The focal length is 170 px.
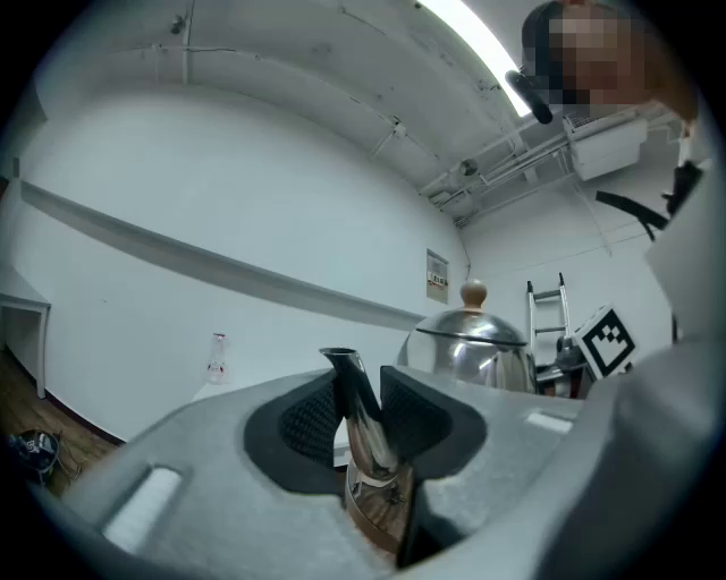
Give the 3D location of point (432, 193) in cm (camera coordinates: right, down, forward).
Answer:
(85.6, -119.0, 187.0)

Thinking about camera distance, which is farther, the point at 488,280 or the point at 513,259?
the point at 488,280

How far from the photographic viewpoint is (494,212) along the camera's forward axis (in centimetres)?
182.2

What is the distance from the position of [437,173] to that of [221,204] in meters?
2.035

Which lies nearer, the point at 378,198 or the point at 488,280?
the point at 378,198

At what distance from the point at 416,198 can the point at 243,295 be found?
1.929 meters

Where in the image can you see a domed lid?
[475,330]

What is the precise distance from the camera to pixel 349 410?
3.53 inches

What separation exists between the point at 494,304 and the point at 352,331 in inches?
66.23

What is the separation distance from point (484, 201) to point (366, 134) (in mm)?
1733

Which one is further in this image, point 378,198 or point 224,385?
point 378,198

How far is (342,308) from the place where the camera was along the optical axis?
1236mm

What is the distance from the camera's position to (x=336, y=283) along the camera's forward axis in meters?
1.090

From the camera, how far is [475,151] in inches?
50.87

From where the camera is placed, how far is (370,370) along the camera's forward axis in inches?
50.19

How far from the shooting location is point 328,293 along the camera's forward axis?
1175 mm

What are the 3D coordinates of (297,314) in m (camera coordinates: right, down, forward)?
(-0.426, 0.164, 1.065)

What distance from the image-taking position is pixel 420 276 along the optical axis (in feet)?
5.087
